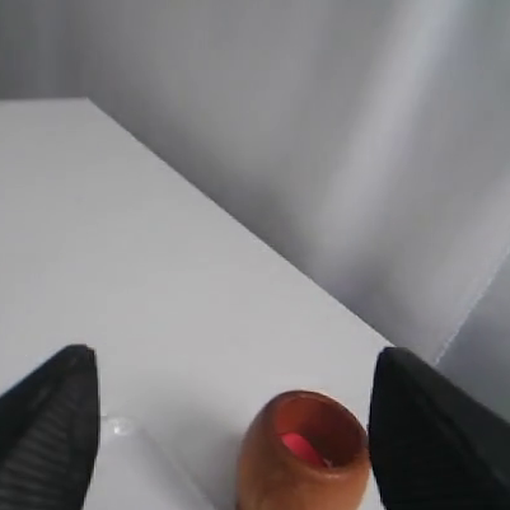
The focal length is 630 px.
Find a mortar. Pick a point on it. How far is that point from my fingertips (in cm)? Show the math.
Where the fingertips would meet: pixel (235, 423), depth ≈ 12.0 cm
Mortar: pixel (304, 478), depth ≈ 45.5 cm
Forward = object depth − fingertip depth = 45.5 − 12.0 = 33.5 cm
Right of the fingertips ≈ 5.4 cm
Down from the fingertips ≈ 13.3 cm
Total distance = √(forward² + right² + down²) = √(33.5² + 5.4² + 13.3²) = 36.4 cm
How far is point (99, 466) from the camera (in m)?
0.542
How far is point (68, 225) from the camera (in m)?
0.842
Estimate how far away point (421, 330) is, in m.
0.896
